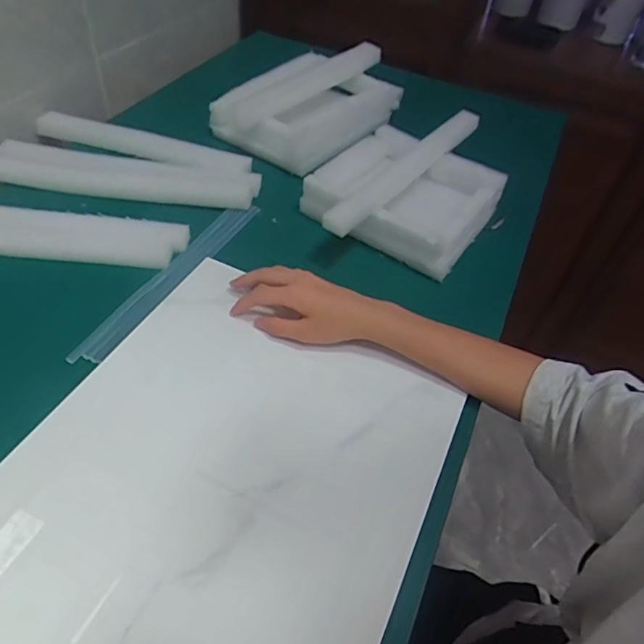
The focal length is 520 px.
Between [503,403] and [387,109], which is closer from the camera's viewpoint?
[503,403]

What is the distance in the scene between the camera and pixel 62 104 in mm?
730

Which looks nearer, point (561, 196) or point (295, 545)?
point (295, 545)

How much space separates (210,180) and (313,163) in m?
0.14

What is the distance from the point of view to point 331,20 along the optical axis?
101.1cm

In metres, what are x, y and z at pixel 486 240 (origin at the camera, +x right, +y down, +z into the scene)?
(0.209, -0.103, 0.665)

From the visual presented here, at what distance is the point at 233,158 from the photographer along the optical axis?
67.5cm

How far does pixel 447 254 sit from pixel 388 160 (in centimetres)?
18.7

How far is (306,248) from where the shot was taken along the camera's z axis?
640 millimetres

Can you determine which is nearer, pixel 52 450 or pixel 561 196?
pixel 52 450

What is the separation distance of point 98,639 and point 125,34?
2.689ft

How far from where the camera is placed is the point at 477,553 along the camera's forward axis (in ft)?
3.69

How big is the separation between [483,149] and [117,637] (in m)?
0.93

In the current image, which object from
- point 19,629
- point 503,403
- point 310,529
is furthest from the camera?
point 503,403

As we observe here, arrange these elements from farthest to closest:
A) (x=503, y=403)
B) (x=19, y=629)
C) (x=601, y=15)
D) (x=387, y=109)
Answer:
(x=601, y=15), (x=387, y=109), (x=503, y=403), (x=19, y=629)

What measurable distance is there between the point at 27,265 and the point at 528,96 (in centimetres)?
84.7

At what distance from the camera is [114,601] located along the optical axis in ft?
1.10

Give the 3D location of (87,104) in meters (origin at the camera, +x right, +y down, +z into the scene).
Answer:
(-0.344, -0.318, 0.769)

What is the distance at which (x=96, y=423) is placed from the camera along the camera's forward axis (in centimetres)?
42.4

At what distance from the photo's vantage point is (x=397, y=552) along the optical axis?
38.6cm

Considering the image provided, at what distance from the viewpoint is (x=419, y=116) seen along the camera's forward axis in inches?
42.46

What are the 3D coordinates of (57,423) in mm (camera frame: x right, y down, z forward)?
(-211, 81, 420)

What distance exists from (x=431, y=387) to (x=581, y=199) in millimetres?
741
